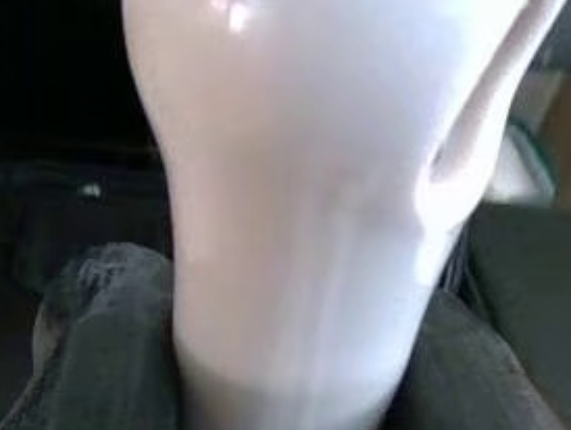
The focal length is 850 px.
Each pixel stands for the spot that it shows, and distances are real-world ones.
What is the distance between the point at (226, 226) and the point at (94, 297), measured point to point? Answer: Estimated: 2.1cm.
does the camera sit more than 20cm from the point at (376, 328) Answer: No
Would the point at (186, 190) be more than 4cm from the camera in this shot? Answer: Yes
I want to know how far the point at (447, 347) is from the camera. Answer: 7.5cm, roughly.
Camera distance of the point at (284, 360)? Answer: Depth: 6.8cm.
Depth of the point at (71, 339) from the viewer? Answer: It's roughly 7.2cm from the lens.
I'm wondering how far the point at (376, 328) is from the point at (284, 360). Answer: About 0.8cm apart.
